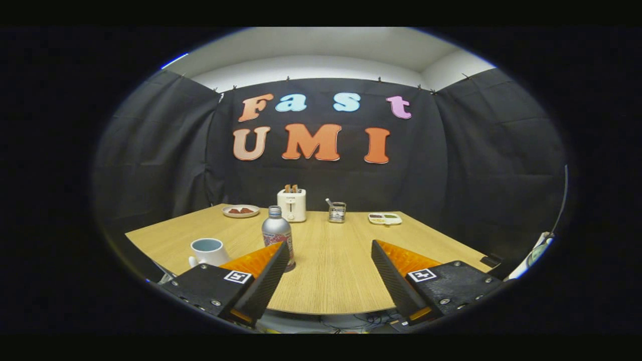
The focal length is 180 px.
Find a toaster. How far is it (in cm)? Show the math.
Pixel: (292, 204)
Opposite edges: (278, 205), (305, 205)
Apparent size = 305 - 278 = 27 px
True size ≈ 10.9 cm
Distance = focal length · true size / apparent size = 180 · 10.9 / 27 = 72.7 cm
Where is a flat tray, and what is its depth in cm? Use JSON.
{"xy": [384, 218], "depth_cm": 73.3}
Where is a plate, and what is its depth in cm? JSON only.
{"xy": [241, 211], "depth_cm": 74.9}
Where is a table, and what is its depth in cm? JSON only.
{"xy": [331, 271], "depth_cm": 29.9}
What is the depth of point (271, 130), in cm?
100.0
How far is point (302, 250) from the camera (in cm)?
40.3
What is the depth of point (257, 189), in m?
1.07
